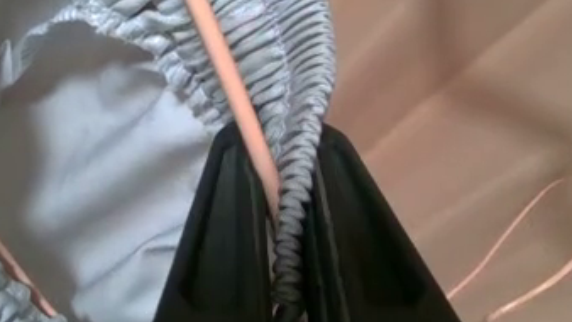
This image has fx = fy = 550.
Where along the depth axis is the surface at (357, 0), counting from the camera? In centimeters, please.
59.0 centimeters

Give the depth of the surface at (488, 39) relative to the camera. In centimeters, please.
53.7 centimeters

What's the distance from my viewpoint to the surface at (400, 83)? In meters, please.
0.601 meters

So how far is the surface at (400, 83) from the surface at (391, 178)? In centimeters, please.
12.5 centimeters

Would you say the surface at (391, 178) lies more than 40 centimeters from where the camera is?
yes

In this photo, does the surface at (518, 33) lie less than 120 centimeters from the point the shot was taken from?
yes

